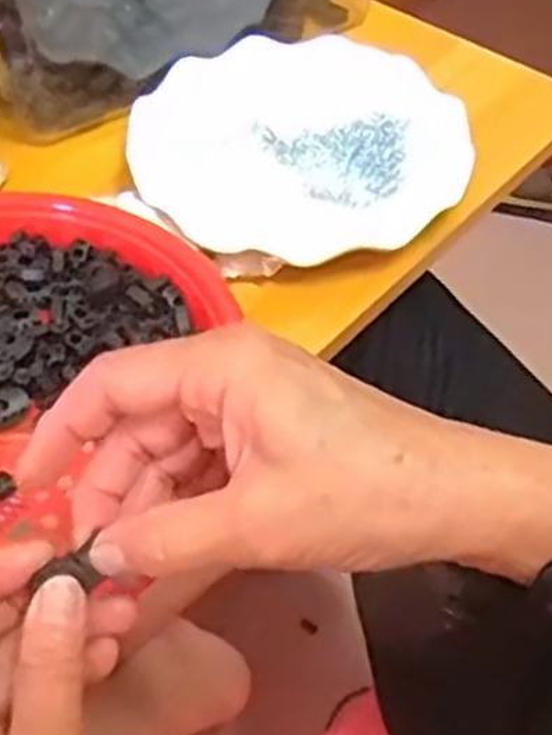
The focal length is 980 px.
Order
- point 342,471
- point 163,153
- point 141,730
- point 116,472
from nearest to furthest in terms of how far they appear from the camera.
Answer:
point 342,471
point 116,472
point 163,153
point 141,730

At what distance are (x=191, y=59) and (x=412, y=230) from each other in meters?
0.18

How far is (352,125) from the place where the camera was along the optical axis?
56.6 centimetres

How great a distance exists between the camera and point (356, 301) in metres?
0.49

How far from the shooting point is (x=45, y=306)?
1.542 ft

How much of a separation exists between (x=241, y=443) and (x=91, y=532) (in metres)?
0.06

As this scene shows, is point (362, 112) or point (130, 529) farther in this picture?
point (362, 112)

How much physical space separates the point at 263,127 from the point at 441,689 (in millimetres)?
311

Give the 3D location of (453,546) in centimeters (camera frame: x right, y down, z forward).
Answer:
(5.0, 5.0, 28.7)

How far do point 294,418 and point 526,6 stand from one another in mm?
1619

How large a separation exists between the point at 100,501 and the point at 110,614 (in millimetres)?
36

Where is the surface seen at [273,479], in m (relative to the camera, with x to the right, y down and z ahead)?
(-0.001, 0.031, 0.281)

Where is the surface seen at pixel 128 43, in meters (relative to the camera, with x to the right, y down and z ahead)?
(-0.093, -0.204, 0.600)

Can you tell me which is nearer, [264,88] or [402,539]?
[402,539]

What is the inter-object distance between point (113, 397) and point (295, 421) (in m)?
0.06

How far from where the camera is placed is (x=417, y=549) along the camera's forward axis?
11.22 inches

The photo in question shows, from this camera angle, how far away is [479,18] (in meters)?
1.73

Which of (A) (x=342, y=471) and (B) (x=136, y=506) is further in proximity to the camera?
(B) (x=136, y=506)

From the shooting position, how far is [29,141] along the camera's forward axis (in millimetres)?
573

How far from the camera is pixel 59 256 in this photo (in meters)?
0.49

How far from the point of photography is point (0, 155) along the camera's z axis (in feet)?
1.87

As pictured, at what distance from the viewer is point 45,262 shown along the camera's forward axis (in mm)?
481

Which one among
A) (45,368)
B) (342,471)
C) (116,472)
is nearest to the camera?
(342,471)
